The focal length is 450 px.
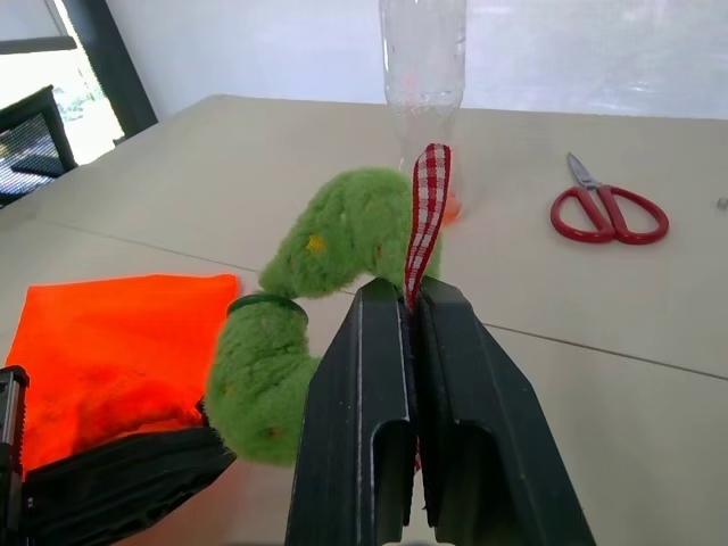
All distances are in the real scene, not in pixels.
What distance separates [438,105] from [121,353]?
296 millimetres

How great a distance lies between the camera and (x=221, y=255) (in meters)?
0.440

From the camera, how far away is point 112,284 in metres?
0.399

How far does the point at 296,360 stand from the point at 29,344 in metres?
0.329

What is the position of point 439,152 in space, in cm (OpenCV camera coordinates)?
(1.9, -2.8, 10.4)

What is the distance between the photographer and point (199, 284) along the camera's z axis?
0.387 metres

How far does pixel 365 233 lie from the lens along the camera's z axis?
4.21 inches

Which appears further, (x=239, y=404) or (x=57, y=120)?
(x=57, y=120)

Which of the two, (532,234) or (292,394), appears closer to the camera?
(292,394)

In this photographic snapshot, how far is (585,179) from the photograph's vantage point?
429 mm

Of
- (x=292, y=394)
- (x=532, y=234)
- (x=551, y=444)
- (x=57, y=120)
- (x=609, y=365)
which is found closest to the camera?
(x=551, y=444)

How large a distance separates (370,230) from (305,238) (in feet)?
0.069

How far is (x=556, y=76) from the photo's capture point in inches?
28.71

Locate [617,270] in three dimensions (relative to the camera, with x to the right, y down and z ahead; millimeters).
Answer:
(192, -2, 333)

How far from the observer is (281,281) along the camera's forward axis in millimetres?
125

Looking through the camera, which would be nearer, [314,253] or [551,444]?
[551,444]

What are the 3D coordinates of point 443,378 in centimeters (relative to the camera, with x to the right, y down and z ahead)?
(1.2, 1.5, 6.4)

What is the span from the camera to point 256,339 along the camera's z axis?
11.5 cm

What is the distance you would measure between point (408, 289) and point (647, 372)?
23.6cm

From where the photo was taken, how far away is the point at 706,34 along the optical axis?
610 millimetres

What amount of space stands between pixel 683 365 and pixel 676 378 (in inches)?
0.48

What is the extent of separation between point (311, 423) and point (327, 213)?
6.4 centimetres

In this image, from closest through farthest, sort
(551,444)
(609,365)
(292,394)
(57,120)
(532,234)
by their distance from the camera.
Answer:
(551,444)
(292,394)
(609,365)
(532,234)
(57,120)
